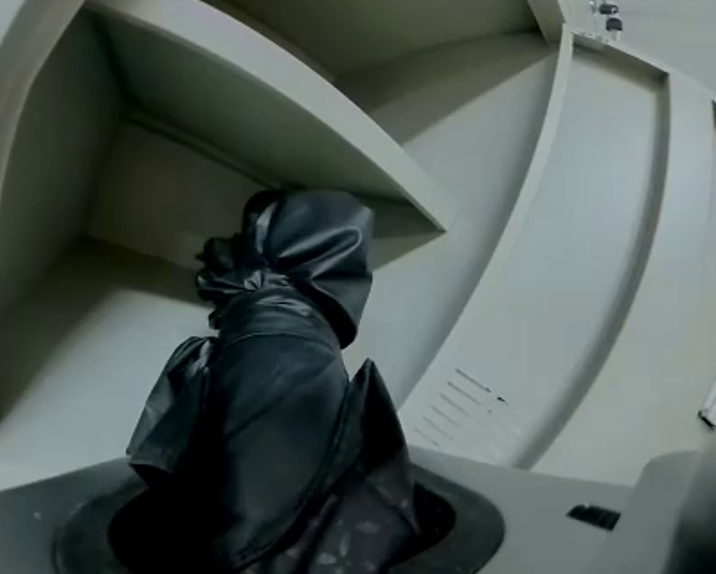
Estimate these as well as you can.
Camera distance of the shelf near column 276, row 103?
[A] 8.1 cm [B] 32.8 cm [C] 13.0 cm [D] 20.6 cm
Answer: C
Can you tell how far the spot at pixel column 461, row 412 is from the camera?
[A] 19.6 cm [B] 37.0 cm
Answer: A
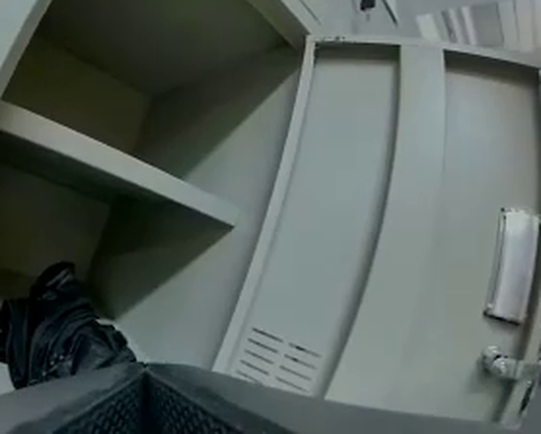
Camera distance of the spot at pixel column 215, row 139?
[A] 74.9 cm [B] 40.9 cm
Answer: B
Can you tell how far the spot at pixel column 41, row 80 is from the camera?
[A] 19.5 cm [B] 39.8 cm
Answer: B
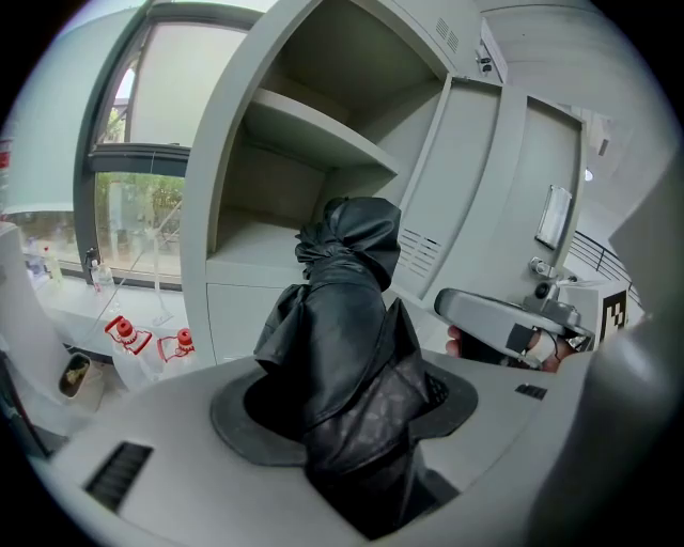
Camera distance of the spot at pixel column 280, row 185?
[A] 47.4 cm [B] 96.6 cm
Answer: A
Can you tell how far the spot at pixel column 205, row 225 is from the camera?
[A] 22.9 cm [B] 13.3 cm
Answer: B
